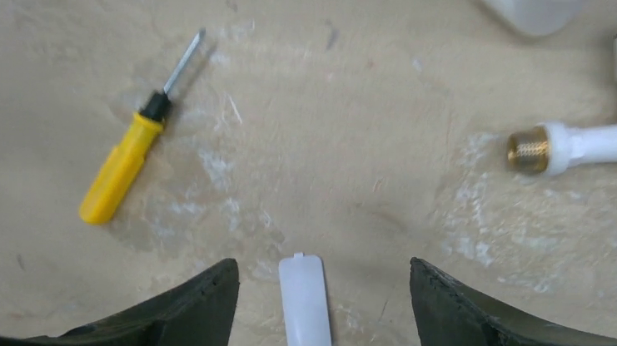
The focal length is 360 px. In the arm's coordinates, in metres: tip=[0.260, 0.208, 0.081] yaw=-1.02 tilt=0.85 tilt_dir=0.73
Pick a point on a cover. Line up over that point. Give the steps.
Cover: at (306, 307)
Where the gripper would land: (349, 250)
Offset right in the image: about -0.025 m
Offset up in the image: about -0.035 m
Image right, in the arm's axes = (cos(yaw), sin(yaw)) = (cos(-1.02), sin(-1.02)) = (0.523, -0.852)
Image up, in the arm's axes = (-sin(yaw), cos(yaw)) = (0.852, 0.523)
Move = offset right * image right + offset up * image up = -0.025 * (0.523, -0.852) + (-0.035) * (0.852, 0.523) = (-0.043, 0.003) m
New position = tip + move = (0.260, 0.208) + (-0.043, 0.003) = (0.217, 0.211) m
Distance to move = sqrt((-0.043)^2 + 0.003^2) = 0.043 m
Lined up already (within 0.02 m)? 0.043 >= 0.02, so no
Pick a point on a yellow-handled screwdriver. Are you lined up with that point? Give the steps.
Yellow-handled screwdriver: at (122, 166)
Where the gripper would land: (349, 250)
Offset right in the image: about -0.141 m
Offset up in the image: about 0.051 m
Image right, in the arm's axes = (cos(yaw), sin(yaw)) = (cos(-1.02), sin(-1.02)) = (0.523, -0.852)
Image up, in the arm's axes = (-sin(yaw), cos(yaw)) = (0.852, 0.523)
Move = offset right * image right + offset up * image up = -0.141 * (0.523, -0.852) + 0.051 * (0.852, 0.523) = (-0.030, 0.147) m
New position = tip + move = (0.260, 0.208) + (-0.030, 0.147) = (0.230, 0.355) m
Distance to move = sqrt((-0.030)^2 + 0.147^2) = 0.150 m
Lined up (within 0.02 m)? 0.150 >= 0.02, so no
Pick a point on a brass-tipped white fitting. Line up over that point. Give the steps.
Brass-tipped white fitting: at (603, 141)
Where the gripper would land: (349, 250)
Offset right in the image: about 0.127 m
Offset up in the image: about 0.056 m
Image right, in the arm's axes = (cos(yaw), sin(yaw)) = (cos(-1.02), sin(-1.02)) = (0.523, -0.852)
Image up, in the arm's axes = (-sin(yaw), cos(yaw)) = (0.852, 0.523)
Move = offset right * image right + offset up * image up = 0.127 * (0.523, -0.852) + 0.056 * (0.852, 0.523) = (0.114, -0.079) m
New position = tip + move = (0.260, 0.208) + (0.114, -0.079) = (0.374, 0.129) m
Distance to move = sqrt(0.114^2 + (-0.079)^2) = 0.139 m
Lined up already (within 0.02 m)? 0.139 >= 0.02, so no
